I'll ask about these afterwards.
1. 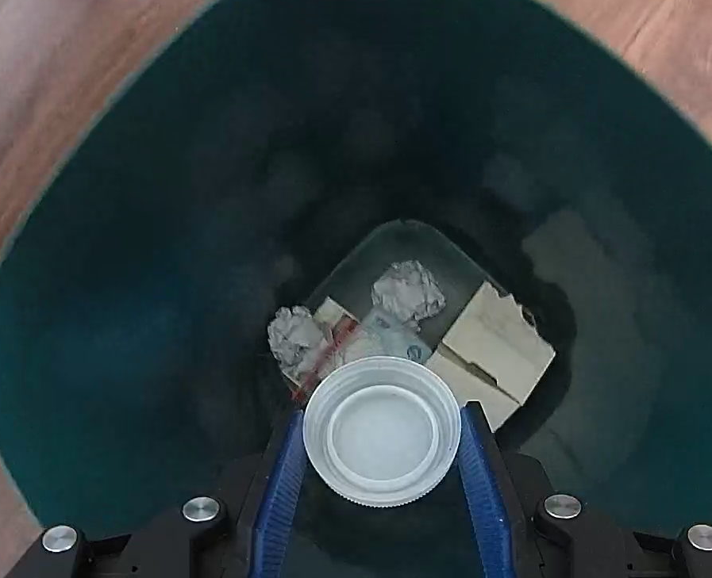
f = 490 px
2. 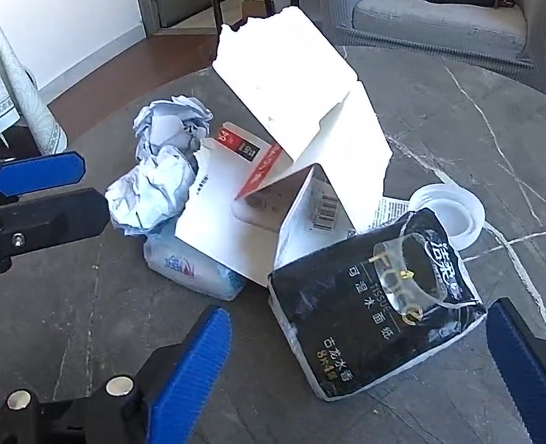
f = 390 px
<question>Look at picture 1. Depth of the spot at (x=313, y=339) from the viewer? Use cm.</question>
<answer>Roughly 36.2 cm.</answer>
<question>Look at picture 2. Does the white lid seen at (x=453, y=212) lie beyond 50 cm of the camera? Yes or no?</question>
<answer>No.</answer>
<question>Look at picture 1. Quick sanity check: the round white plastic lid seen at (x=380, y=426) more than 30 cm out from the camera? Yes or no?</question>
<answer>No.</answer>
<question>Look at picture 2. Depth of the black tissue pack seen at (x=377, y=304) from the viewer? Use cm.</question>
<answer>Roughly 13.3 cm.</answer>
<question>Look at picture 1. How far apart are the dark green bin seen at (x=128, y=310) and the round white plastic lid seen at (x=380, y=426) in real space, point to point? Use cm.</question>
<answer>Roughly 13.8 cm.</answer>
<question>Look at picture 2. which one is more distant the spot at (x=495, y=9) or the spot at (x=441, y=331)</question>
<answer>The spot at (x=495, y=9).</answer>
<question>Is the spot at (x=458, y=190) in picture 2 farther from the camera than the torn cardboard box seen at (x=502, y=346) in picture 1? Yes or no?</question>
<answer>No.</answer>
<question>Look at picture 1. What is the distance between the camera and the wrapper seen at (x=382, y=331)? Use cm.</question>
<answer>Roughly 35.2 cm.</answer>
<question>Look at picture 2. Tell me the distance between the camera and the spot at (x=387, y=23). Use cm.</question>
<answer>Roughly 90.2 cm.</answer>
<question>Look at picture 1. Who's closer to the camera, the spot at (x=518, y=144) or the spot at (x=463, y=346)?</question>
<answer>The spot at (x=518, y=144).</answer>
